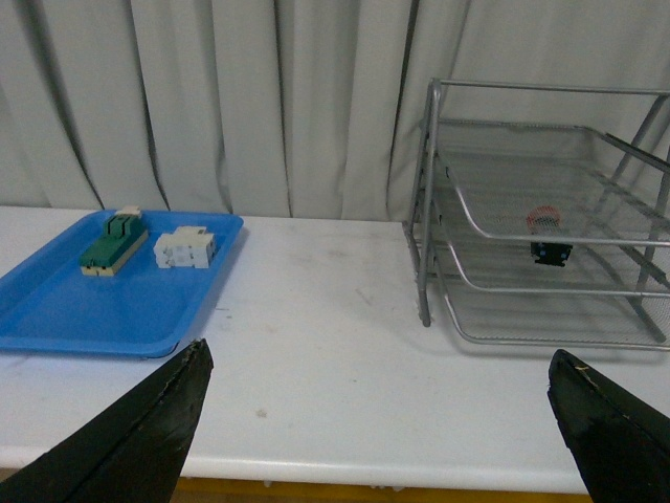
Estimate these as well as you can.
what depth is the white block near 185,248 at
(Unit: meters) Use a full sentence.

The depth of the white block near 185,248 is 0.593 m.

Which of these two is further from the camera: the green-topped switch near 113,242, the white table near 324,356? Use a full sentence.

Comparing the green-topped switch near 113,242 with the white table near 324,356, the object at greater depth is the green-topped switch.

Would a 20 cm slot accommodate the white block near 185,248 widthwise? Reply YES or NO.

YES

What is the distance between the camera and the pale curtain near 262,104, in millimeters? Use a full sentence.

Measured from the camera, the pale curtain near 262,104 is 628 mm away.

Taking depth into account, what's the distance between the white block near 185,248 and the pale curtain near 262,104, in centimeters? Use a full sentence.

A straight line from the white block near 185,248 to the pale curtain near 262,104 would be 24.4 cm long.

